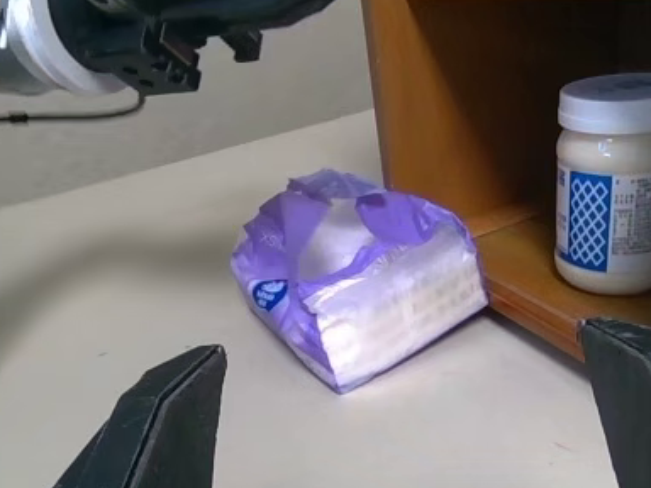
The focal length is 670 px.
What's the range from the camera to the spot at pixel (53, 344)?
334 mm.
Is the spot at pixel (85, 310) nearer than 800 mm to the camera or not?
Yes.
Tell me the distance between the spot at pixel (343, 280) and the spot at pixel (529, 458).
101 mm.
